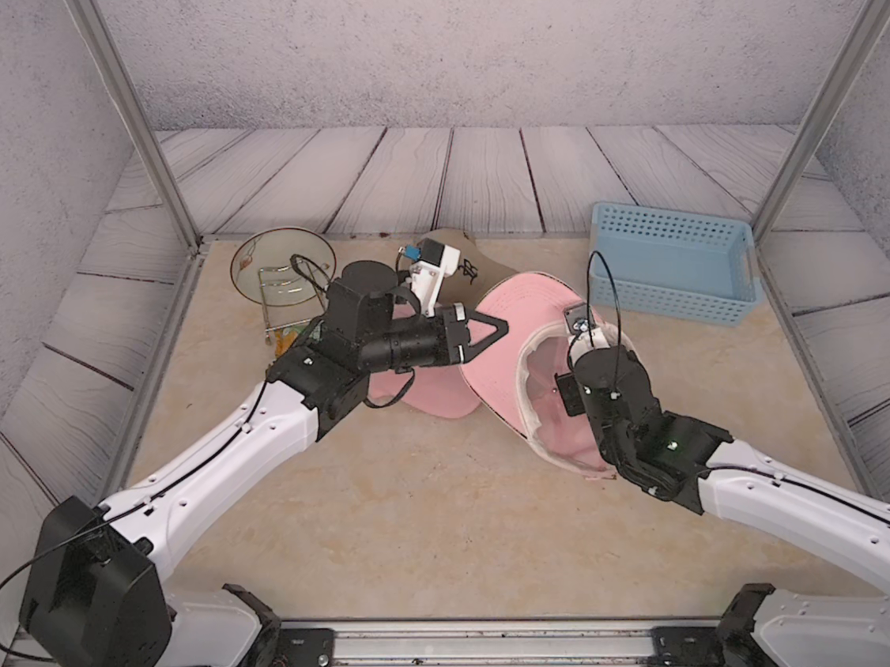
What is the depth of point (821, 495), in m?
0.496
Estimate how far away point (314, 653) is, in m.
0.746
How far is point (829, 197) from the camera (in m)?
1.037
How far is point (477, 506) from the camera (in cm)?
87.8
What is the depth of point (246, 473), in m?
0.496
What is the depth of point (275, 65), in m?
0.988
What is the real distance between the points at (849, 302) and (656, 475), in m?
0.653
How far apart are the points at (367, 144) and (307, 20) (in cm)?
24.3
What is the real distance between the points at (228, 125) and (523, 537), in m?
0.848
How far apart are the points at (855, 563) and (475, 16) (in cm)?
83.0
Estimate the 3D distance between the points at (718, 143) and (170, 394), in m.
1.074
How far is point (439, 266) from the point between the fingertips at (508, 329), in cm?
11.6
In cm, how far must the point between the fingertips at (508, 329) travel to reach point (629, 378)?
17.0
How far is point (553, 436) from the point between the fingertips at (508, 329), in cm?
17.7
